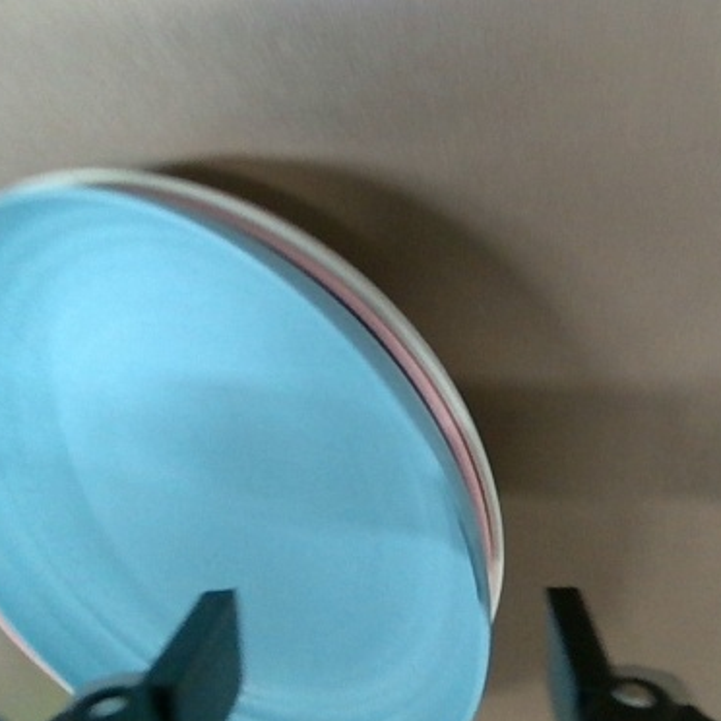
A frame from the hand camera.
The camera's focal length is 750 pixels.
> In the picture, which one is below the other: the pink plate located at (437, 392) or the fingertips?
The fingertips.
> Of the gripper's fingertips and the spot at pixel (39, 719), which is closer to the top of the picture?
The gripper's fingertips.
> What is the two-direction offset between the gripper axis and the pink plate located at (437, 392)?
1.0 centimeters to the right / 4.6 centimeters up.
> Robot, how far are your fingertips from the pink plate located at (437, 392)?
5.0 centimeters.
